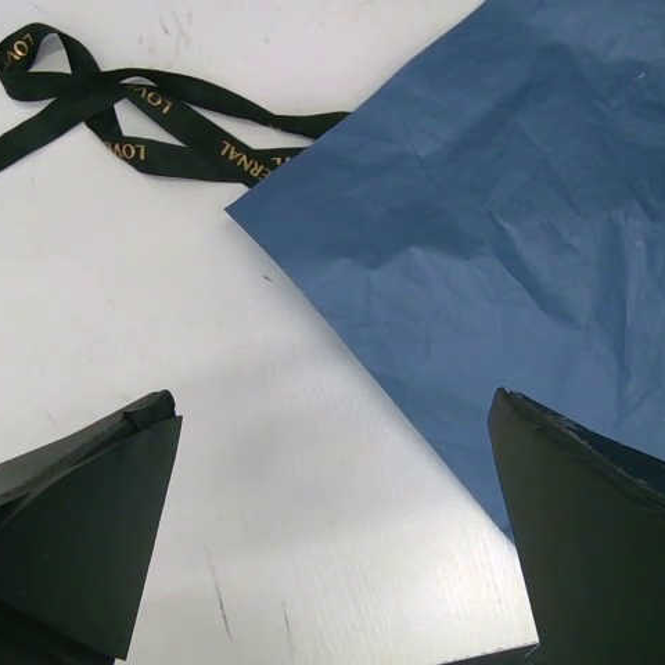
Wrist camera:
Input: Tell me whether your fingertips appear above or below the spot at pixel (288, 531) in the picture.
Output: above
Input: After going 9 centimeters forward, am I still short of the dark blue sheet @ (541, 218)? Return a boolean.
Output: true
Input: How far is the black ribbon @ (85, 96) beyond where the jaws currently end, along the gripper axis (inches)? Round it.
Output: 12 inches
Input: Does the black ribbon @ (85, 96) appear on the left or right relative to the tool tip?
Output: left
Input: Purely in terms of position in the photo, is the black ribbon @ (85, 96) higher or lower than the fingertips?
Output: higher
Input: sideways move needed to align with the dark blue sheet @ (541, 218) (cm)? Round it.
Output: right: 13 centimeters
